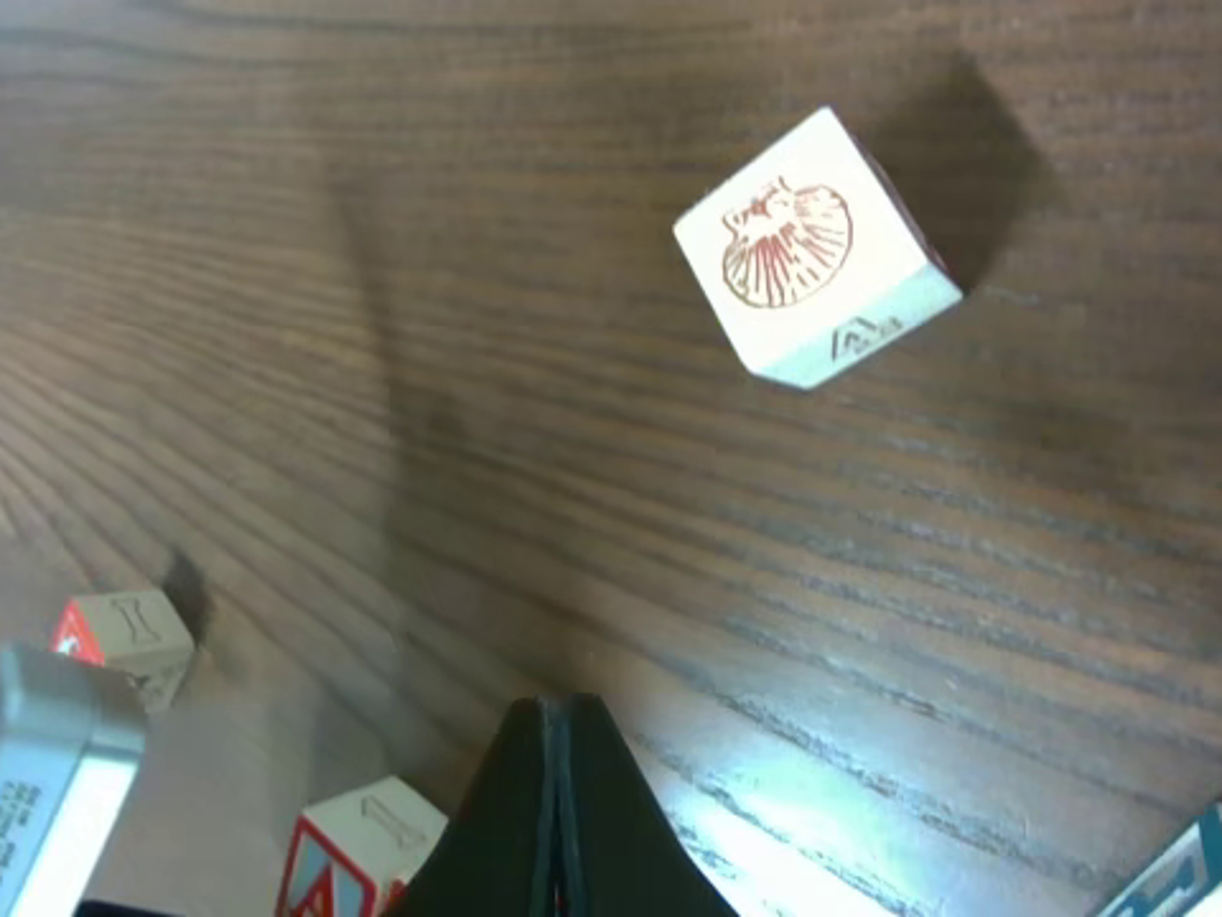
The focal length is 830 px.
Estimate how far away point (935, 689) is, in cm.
13.8
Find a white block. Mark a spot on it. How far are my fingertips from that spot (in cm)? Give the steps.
Where the fingertips would meet: pixel (542, 758), depth: about 9.5 cm
White block: pixel (815, 266), depth: about 12.2 cm
Forward = object depth - fingertip depth = 12.2 - 9.5 = 2.7 cm
Right of the fingertips: about 4.0 cm
Down from the fingertips: about -6.3 cm
Total distance = sqrt(forward^2 + right^2 + down^2) = sqrt(2.7^2 + 4.0^2 + (-6.3)^2) = 7.9 cm
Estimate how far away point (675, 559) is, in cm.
16.7
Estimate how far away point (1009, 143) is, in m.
0.134
